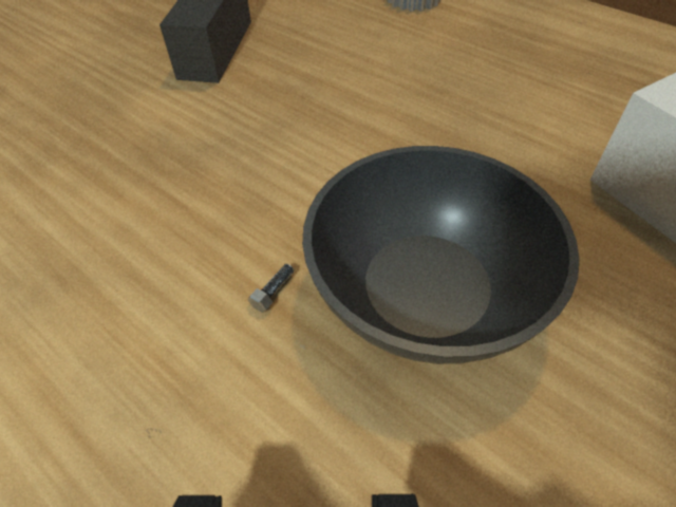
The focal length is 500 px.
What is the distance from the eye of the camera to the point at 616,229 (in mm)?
210

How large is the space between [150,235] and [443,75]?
182mm

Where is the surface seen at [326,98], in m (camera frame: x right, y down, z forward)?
(-0.006, -0.084, 0.273)

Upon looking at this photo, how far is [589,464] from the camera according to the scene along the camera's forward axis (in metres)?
0.152

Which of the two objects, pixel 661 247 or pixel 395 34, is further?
pixel 395 34

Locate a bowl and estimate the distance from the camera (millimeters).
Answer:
[439, 254], 199 millimeters

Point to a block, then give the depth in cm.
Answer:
[204, 37], 26.3 cm

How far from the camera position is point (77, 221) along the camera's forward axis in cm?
22.0

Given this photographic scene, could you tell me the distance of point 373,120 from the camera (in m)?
0.260

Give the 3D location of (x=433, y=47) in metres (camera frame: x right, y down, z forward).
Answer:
(0.058, -0.125, 0.304)

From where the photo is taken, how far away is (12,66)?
0.299 metres

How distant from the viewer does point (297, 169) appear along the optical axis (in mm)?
238

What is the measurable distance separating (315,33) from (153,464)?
0.864ft

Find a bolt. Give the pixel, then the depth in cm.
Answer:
[269, 289], 18.8 cm

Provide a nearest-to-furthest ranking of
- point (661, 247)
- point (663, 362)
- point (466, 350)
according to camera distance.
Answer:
point (466, 350) < point (663, 362) < point (661, 247)

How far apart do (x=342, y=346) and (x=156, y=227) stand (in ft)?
0.323

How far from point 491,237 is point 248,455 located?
119 millimetres

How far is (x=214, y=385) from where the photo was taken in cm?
17.1

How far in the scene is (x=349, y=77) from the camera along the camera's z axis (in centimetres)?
28.5

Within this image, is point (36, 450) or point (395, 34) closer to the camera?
point (36, 450)
